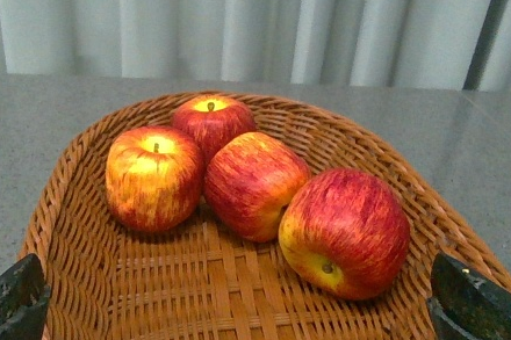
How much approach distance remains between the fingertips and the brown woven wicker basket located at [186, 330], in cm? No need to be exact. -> Around 10 cm to go.
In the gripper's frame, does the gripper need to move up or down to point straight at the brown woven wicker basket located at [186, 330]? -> It's down.
